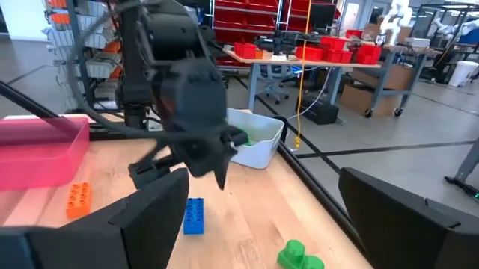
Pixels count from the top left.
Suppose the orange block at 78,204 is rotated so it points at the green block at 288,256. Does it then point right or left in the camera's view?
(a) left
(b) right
(b)
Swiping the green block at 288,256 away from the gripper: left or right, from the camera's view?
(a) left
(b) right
(b)
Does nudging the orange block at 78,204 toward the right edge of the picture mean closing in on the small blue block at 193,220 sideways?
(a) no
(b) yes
(b)
